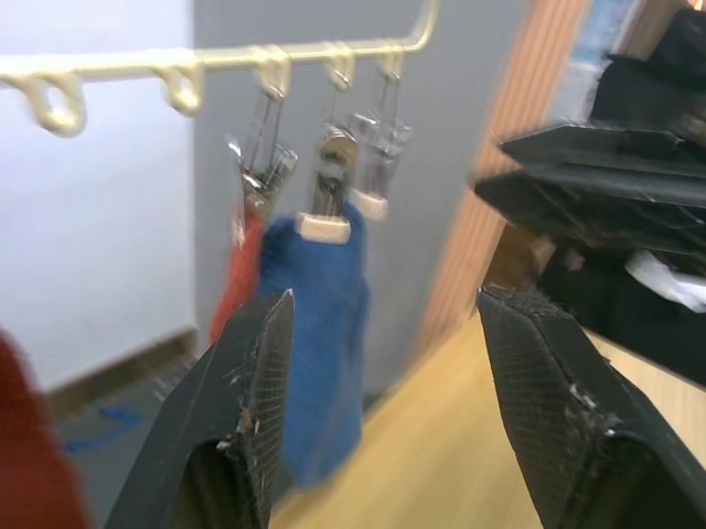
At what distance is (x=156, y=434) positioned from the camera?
2.41 inches

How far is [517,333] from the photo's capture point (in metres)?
0.080

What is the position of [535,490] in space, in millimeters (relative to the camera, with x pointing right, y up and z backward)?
(32, -40, -73)

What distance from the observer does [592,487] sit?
2.38 inches

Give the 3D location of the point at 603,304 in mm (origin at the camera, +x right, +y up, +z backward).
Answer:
(523, -93, -886)

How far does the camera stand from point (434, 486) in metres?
0.335

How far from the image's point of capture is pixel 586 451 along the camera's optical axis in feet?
0.194

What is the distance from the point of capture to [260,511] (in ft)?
0.218

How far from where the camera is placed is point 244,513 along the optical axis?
6.4 centimetres

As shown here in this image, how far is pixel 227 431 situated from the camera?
0.058 metres

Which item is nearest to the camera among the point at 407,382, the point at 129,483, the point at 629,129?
the point at 129,483

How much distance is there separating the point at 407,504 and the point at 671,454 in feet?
1.005

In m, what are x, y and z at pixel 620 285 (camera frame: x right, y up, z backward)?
(0.546, -0.053, -0.866)

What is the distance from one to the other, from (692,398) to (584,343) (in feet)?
1.743

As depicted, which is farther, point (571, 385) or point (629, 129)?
point (629, 129)

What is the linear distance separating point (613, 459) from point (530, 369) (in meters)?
0.019

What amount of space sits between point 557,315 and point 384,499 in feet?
0.964

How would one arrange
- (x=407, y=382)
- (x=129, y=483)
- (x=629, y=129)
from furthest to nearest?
(x=407, y=382)
(x=629, y=129)
(x=129, y=483)

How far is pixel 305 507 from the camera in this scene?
294 millimetres

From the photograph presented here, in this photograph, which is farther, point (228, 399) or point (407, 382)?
point (407, 382)
